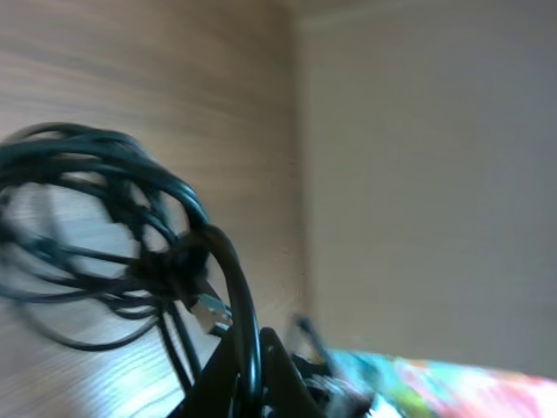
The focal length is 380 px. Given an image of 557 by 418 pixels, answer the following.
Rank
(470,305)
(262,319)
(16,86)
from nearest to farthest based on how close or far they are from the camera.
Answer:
(16,86) → (262,319) → (470,305)

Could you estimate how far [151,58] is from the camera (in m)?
0.45

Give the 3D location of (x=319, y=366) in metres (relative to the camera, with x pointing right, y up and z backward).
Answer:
(0.045, -0.174, -0.419)

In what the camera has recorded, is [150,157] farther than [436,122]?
No

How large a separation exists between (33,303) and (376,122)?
71.3cm

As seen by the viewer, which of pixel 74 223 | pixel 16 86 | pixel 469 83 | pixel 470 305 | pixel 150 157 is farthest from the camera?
pixel 470 305

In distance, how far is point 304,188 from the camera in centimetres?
87.2

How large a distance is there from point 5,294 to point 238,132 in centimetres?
41.4

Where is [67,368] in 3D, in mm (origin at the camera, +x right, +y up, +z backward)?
(-206, -156, -352)

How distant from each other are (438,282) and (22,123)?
0.78 m

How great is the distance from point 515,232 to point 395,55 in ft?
1.39

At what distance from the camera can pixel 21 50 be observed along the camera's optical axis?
31.5 centimetres

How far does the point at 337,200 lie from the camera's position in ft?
2.88

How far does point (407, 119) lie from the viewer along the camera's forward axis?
0.80m

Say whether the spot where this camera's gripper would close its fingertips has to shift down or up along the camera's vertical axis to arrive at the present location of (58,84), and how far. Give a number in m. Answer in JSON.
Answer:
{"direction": "up", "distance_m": 0.154}

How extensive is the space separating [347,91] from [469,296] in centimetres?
50.3

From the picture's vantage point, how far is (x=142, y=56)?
1.442ft

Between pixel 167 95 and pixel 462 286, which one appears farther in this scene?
pixel 462 286

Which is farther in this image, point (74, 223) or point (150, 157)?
point (150, 157)

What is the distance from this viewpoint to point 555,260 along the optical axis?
72.4 centimetres

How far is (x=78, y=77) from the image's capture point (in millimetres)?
364

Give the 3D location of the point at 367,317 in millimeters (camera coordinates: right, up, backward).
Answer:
(205, -252, -887)

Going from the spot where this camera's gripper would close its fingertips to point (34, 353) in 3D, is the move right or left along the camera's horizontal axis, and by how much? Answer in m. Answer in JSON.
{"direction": "left", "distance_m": 0.214}

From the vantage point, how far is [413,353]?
0.85m

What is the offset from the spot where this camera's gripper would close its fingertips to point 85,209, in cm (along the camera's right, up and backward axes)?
(-19.1, 3.3, -27.7)

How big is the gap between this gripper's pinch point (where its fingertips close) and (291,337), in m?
0.76

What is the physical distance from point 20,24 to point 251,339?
37.5 cm
